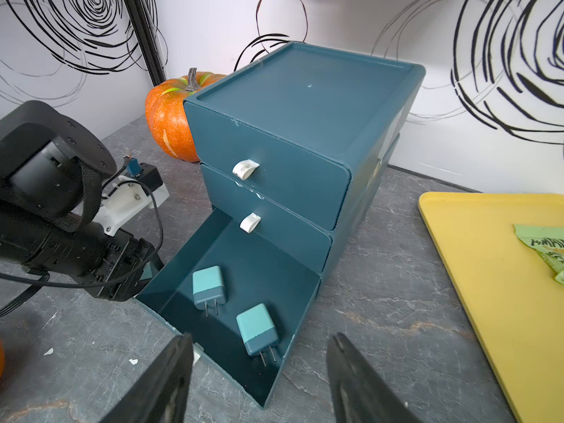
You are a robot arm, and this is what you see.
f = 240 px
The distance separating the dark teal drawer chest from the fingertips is 7 inches.
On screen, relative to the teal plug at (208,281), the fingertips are lower.
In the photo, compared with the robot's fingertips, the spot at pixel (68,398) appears lower.
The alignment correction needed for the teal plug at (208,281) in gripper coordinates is 3 inches to the left and 6 inches down.
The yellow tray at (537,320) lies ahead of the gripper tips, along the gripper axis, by 6 inches.
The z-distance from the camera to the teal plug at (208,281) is 13 inches.
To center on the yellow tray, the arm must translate right.
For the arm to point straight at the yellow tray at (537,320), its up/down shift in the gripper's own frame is 6 inches down.
